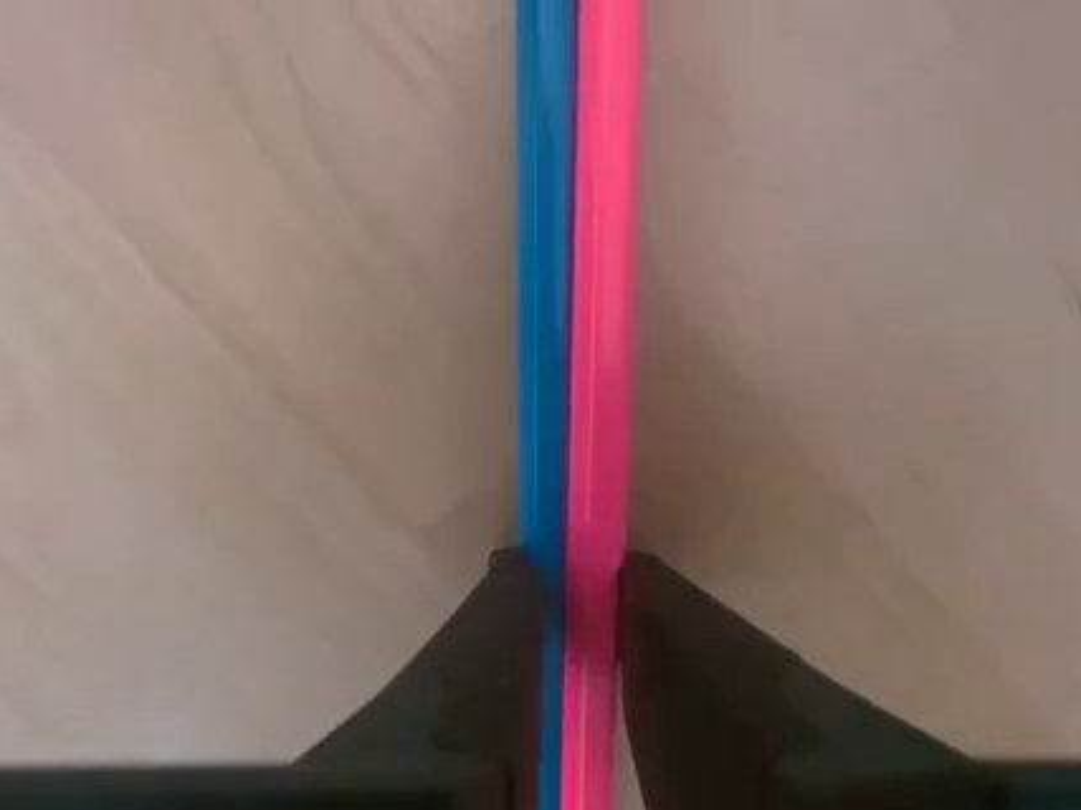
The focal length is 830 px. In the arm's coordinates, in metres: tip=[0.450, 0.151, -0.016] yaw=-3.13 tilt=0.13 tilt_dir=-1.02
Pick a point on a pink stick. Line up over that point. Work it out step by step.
Pink stick: pixel (593, 548)
Where the gripper would land: (592, 599)
Error right in the picture ≈ -0.001 m
Error up in the picture ≈ 0.012 m
Picture right, in the arm's axes = (cos(yaw), sin(yaw)) = (cos(-3.13), sin(-3.13)) = (-1.000, -0.012)
Picture up, in the arm's axes = (-sin(yaw), cos(yaw)) = (0.012, -1.000)
Move = error right × picture right + error up × picture up = -0.001 × (-1.000, -0.012) + 0.012 × (0.012, -1.000) = (0.001, -0.012) m
Goal = tip + move = (0.450, 0.151) + (0.001, -0.012) = (0.451, 0.139) m
Distance to move = √(0.001² + (-0.012)²) = 0.012 m
Lined up to begin with (within 0.02 m)? 0.012 < 0.02, so yes
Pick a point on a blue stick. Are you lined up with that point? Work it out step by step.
Blue stick: pixel (537, 302)
Where the gripper would land: (592, 599)
Error right in the picture ≈ -0.008 m
Error up in the picture ≈ 0.039 m
Picture right, in the arm's axes = (cos(yaw), sin(yaw)) = (cos(-3.13), sin(-3.13)) = (-1.000, -0.012)
Picture up, in the arm's axes = (-sin(yaw), cos(yaw)) = (0.012, -1.000)
Move = error right × picture right + error up × picture up = -0.008 × (-1.000, -0.012) + 0.039 × (0.012, -1.000) = (0.008, -0.039) m
Goal = tip + move = (0.450, 0.151) + (0.008, -0.039) = (0.458, 0.112) m
Distance to move = √(0.008² + (-0.039)²) = 0.040 m
Lined up (within 0.02 m)? 0.040 ≥ 0.02, so no
